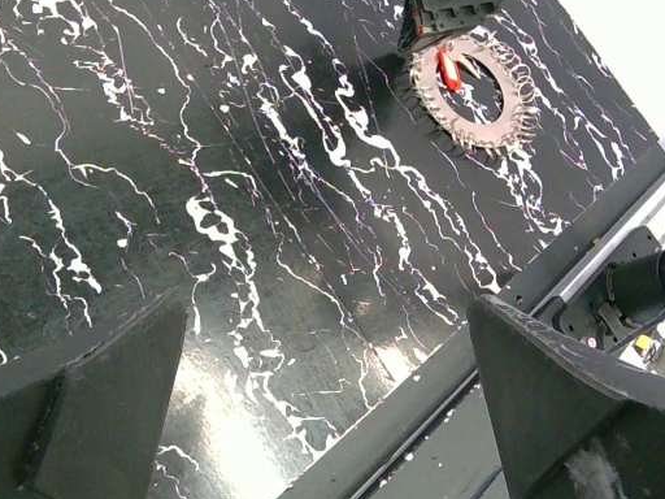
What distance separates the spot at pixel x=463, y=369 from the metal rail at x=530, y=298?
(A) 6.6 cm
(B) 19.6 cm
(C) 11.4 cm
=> (C)
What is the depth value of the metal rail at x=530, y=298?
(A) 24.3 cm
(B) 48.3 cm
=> (B)
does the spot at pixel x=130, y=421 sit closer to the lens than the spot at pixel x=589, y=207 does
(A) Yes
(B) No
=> (A)
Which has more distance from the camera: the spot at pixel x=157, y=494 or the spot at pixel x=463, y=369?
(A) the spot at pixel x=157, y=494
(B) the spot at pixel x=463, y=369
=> (B)
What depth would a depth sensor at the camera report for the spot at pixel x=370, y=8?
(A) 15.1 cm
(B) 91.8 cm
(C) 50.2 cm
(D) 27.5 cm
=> (C)
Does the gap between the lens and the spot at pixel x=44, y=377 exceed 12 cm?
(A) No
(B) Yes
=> (A)
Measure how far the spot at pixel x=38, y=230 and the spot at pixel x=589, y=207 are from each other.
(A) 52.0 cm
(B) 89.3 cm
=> (A)
